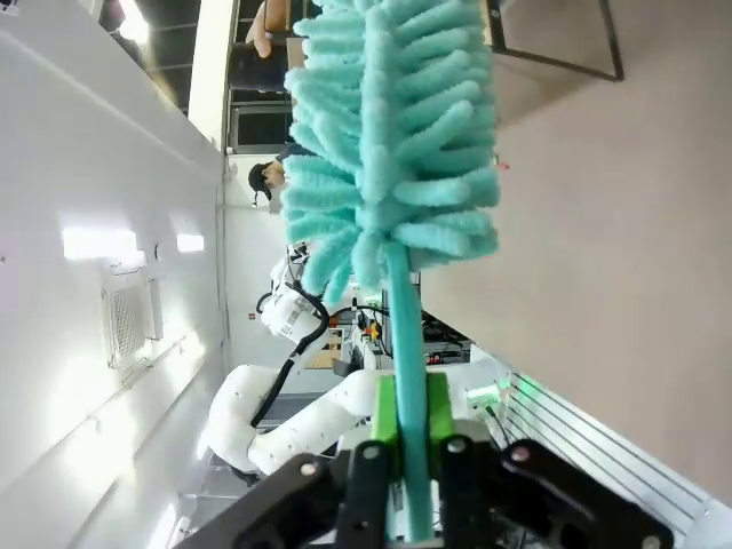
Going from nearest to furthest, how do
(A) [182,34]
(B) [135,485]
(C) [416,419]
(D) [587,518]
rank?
(D) [587,518] → (C) [416,419] → (B) [135,485] → (A) [182,34]

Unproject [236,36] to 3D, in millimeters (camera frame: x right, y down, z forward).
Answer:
(-1757, -3599, 5086)

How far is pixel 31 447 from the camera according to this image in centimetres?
146.7

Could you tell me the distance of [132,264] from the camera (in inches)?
114.72

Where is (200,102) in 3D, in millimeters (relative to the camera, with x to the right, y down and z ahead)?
(-2171, -2530, 5092)

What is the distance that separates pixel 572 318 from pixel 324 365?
269.5cm

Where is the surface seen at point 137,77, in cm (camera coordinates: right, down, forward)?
(-179.1, -169.6, 276.2)

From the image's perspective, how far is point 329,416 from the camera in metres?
0.91

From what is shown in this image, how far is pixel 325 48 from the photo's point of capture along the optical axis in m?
0.14

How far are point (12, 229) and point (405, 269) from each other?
7.062 ft

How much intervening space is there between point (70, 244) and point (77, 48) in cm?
121.1

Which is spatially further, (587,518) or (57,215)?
(57,215)

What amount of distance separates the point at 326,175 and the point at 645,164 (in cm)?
34.8

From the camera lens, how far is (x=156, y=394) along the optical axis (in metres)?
3.23

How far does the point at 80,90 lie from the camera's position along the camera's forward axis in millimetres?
1975

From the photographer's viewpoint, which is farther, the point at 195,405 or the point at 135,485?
the point at 195,405

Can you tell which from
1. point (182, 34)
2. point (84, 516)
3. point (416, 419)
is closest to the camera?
point (416, 419)

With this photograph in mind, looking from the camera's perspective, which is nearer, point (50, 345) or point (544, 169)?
point (544, 169)

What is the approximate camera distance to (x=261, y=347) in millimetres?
5924

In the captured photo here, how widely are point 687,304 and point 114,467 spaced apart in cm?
304.4

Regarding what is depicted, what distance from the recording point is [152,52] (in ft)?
15.80

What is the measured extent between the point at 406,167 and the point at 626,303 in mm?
352

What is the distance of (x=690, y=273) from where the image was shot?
0.28 metres
